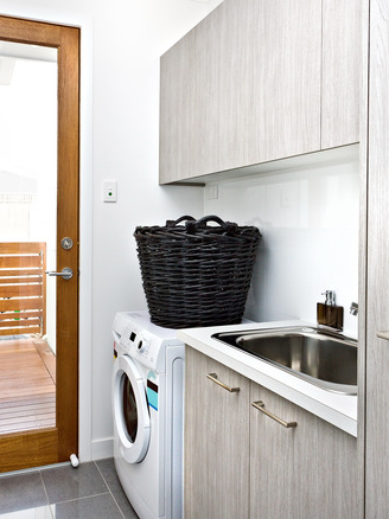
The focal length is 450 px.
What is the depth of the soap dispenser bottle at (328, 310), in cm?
168.8
